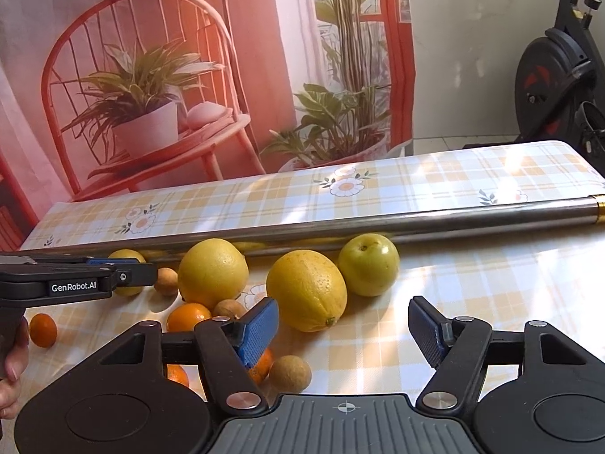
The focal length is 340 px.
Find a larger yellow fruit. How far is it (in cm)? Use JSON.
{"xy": [304, 282], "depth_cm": 21.5}
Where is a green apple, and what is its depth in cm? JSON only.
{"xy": [369, 262], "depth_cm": 23.8}
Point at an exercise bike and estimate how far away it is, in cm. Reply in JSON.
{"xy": [564, 98], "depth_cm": 78.8}
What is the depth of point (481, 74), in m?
1.185
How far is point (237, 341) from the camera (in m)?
0.094
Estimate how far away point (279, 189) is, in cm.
38.9
